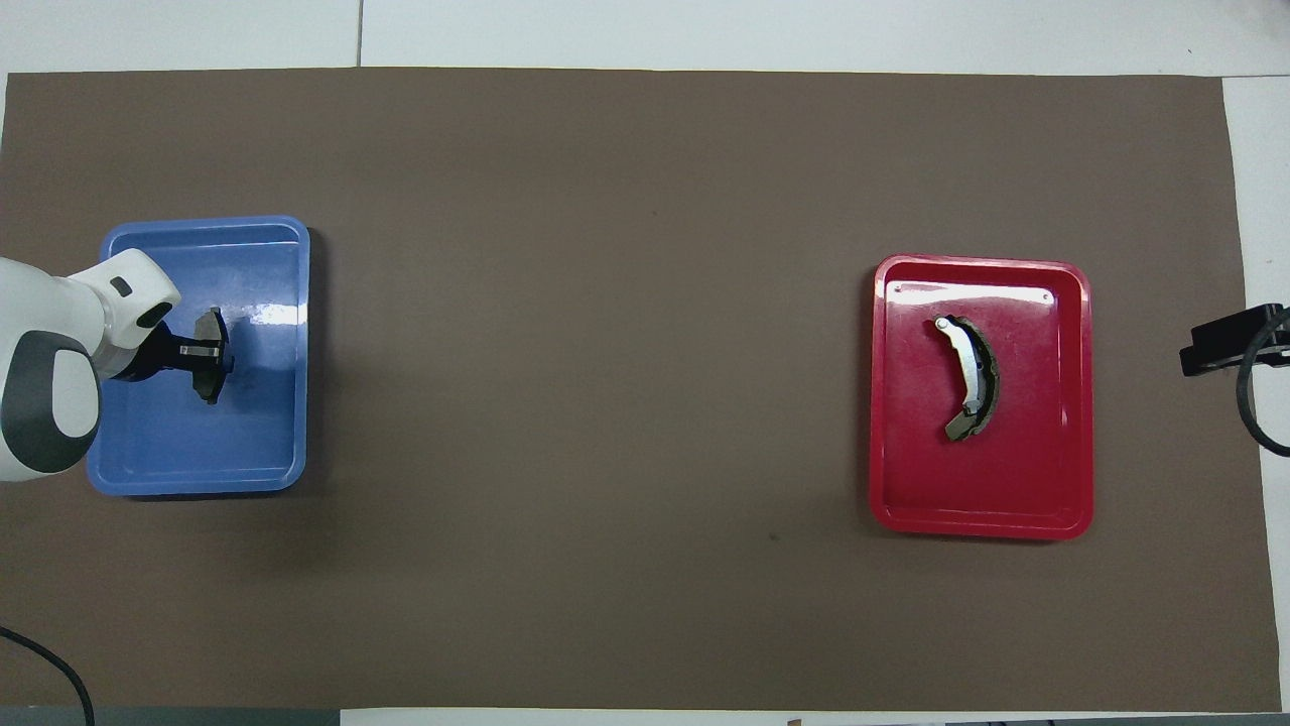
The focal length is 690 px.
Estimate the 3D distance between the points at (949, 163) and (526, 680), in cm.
82.6
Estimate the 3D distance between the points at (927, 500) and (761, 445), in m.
0.21
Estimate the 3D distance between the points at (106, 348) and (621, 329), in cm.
51.3
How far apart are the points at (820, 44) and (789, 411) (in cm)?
48.5
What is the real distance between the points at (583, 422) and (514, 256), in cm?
22.9
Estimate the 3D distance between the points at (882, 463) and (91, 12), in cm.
118.1
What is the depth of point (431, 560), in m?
0.83
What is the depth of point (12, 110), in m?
0.90
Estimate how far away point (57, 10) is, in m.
0.92
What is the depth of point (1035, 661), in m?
0.82
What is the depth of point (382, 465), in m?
0.84
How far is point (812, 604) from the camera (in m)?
0.82
